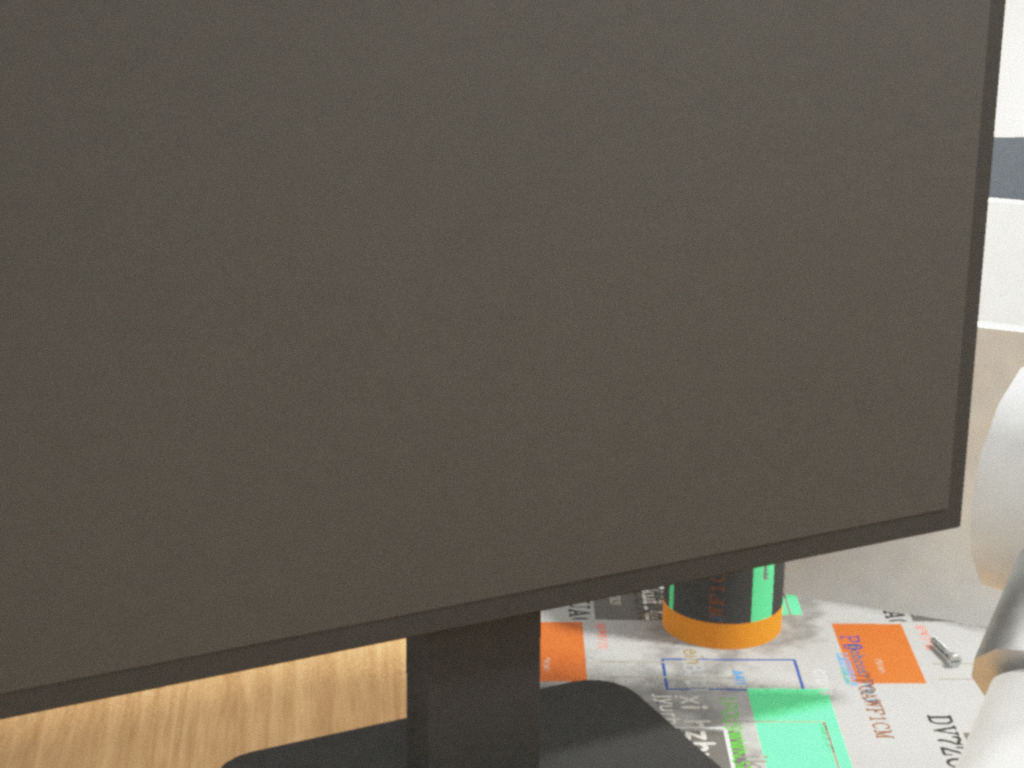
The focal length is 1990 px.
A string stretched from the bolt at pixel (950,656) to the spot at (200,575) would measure 43.6 cm.
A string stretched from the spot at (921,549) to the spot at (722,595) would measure 12.2 cm.
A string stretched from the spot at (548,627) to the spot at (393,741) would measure 16.5 cm.
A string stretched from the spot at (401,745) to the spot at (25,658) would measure 22.5 cm.
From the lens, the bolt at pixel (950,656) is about 104.0 cm away.
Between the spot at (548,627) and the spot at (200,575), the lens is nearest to the spot at (200,575).
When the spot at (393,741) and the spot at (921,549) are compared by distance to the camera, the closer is the spot at (393,741).
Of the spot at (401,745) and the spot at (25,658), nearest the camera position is the spot at (25,658).
